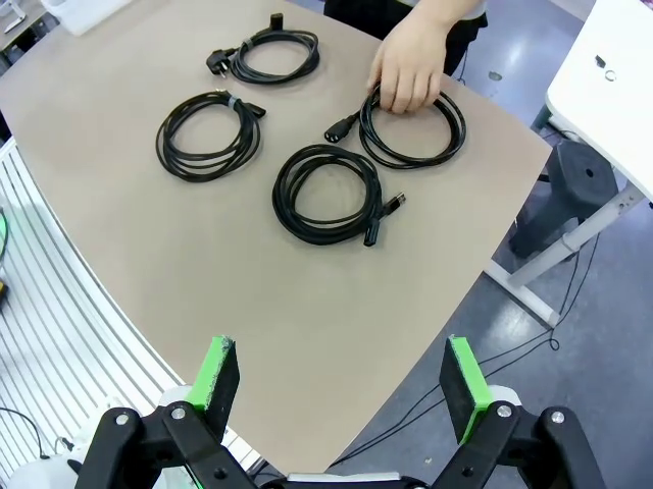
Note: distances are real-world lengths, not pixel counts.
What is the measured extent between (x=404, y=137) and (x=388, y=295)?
23.2 centimetres

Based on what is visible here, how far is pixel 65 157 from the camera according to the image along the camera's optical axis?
50.4 cm

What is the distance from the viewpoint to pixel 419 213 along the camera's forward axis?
1.486 ft

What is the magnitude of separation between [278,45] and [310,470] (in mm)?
647

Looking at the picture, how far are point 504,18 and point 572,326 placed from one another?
207.0 cm

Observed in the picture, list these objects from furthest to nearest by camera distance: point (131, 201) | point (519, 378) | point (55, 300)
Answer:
point (519, 378) > point (55, 300) > point (131, 201)

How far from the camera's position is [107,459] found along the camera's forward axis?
2.66 inches

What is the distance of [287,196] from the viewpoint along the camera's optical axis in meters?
0.450

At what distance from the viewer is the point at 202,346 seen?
0.397 m

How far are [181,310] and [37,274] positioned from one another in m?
0.454

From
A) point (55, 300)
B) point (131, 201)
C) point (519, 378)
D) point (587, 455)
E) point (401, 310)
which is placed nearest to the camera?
point (587, 455)

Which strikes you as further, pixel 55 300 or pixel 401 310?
pixel 55 300

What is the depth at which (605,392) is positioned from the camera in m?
1.148

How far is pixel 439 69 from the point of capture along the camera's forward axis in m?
0.457

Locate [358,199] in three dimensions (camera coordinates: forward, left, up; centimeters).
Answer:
(46.0, -3.8, 6.8)

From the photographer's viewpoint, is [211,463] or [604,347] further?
[604,347]

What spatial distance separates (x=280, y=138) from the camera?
49.7 centimetres

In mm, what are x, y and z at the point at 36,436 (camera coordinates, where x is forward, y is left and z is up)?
(464, 550, -345)

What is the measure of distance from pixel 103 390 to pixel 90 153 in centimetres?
39.8

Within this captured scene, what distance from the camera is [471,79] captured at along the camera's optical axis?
1.723 meters

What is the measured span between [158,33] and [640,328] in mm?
2071

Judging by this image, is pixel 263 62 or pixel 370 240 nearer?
pixel 370 240

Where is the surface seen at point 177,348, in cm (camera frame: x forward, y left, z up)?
(39.6, 17.8, -11.2)
